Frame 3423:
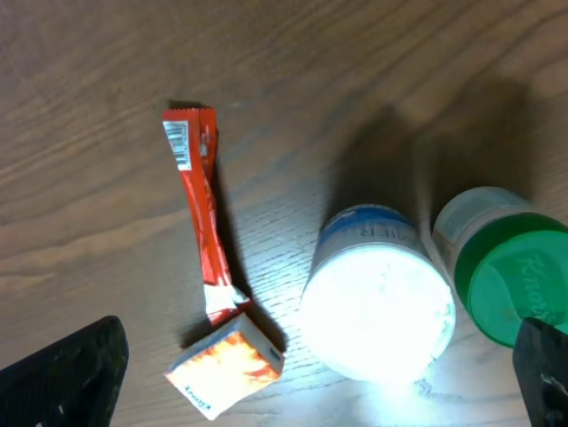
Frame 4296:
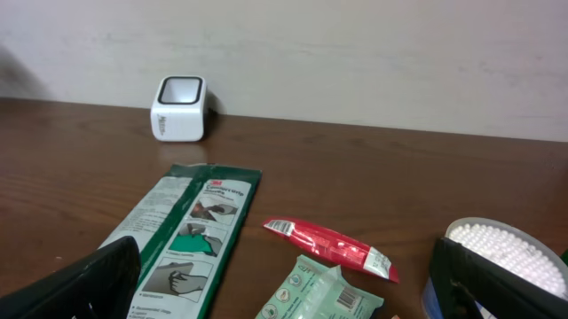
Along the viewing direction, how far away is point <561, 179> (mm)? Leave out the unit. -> 466
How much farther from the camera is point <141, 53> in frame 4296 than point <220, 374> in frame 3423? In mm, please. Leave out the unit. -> 298
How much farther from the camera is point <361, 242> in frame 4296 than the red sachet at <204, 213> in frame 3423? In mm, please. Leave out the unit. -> 66
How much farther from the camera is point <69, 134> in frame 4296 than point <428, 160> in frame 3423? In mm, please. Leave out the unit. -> 272
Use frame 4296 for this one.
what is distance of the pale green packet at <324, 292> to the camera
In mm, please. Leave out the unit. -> 238
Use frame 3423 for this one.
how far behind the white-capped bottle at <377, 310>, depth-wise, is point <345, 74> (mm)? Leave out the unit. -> 49
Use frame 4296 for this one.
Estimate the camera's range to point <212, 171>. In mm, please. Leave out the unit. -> 415
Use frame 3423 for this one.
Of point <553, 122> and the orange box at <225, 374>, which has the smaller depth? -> point <553, 122>
